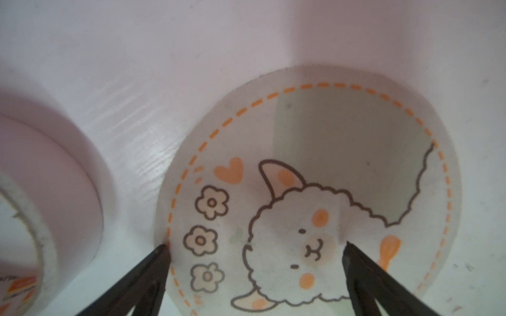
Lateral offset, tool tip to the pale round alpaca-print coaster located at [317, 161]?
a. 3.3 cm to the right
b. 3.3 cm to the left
a
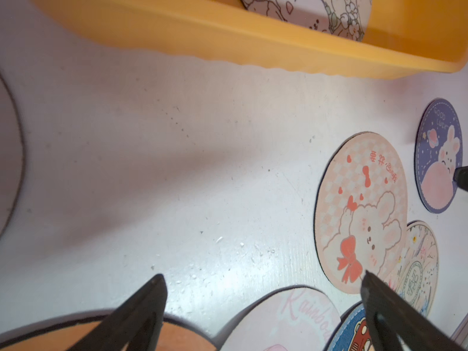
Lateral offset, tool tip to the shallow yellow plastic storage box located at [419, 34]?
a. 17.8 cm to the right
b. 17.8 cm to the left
a
